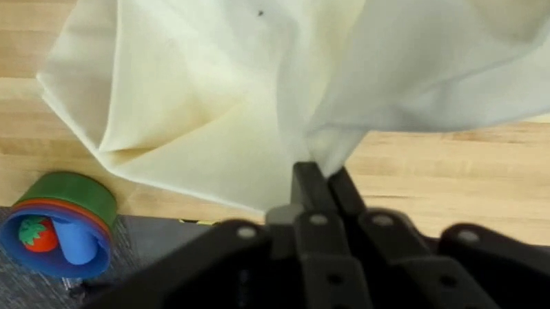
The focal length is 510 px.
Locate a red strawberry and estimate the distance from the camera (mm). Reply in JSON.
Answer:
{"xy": [44, 235], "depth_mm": 522}

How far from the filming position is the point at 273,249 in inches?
4.82

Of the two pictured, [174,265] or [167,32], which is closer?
[174,265]

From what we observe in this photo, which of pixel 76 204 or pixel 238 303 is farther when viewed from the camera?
pixel 76 204

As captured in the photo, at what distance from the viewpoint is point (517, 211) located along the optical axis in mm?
550

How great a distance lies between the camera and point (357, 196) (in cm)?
14.6

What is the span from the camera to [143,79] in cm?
22.0

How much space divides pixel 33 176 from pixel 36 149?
4.6 cm

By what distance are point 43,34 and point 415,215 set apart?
41.6 cm

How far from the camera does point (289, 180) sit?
184 mm

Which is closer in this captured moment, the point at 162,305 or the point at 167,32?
the point at 162,305

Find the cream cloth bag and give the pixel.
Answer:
[218, 81]

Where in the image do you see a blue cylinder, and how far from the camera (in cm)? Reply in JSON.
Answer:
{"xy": [75, 241], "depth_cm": 52.0}

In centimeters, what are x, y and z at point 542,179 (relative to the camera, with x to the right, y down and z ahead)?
(25.8, 2.4, 51.5)

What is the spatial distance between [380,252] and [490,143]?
40.8 cm

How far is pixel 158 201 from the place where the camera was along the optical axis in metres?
0.559

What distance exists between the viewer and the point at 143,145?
0.220m

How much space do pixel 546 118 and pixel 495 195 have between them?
0.341 feet

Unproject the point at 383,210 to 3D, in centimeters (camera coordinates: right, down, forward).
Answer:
(2.8, 1.5, 13.5)

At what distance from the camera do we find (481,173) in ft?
1.679
